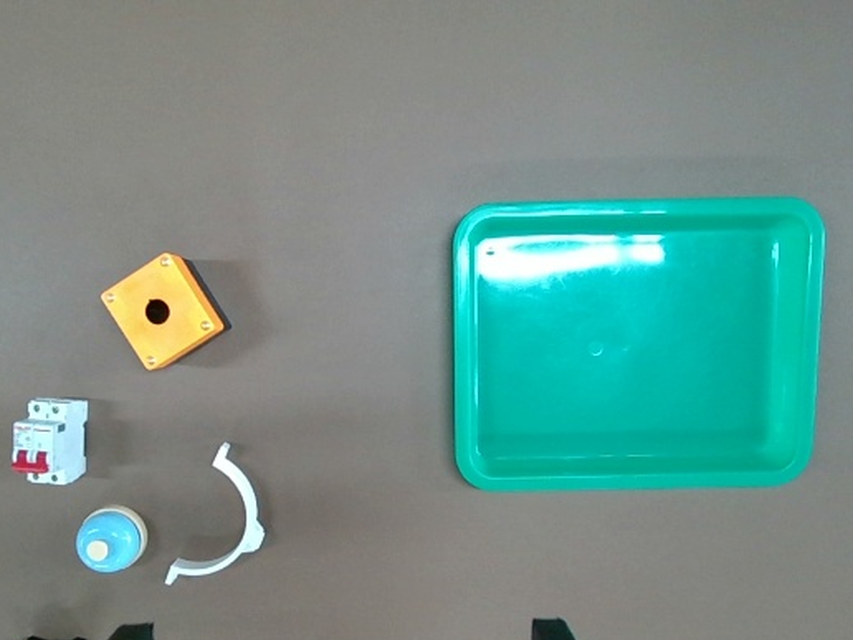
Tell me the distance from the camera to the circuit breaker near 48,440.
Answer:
About 56.8 centimeters from the camera.
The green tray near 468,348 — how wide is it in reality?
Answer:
Close to 33.7 centimeters.
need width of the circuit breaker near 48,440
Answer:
Maybe 6.3 centimeters.
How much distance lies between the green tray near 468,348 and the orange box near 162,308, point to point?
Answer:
I get 27.5 centimeters.
